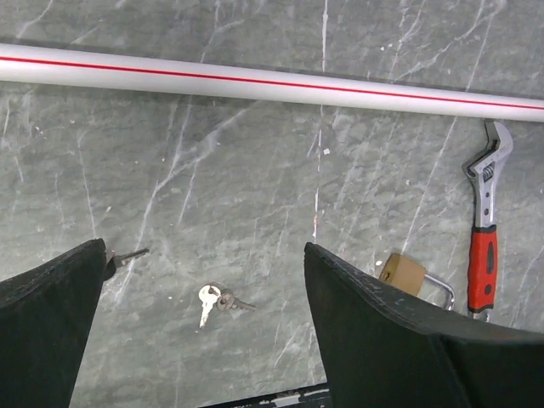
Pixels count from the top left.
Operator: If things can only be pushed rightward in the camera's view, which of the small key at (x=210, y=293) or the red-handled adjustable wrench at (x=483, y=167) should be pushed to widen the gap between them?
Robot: The red-handled adjustable wrench
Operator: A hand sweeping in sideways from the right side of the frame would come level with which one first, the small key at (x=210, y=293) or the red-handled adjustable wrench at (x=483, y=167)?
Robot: The red-handled adjustable wrench
